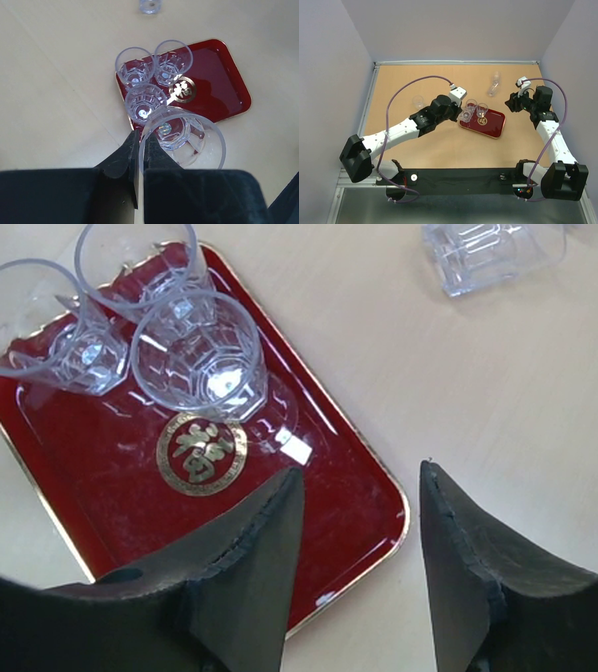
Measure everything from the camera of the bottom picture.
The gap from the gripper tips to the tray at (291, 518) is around 3cm.
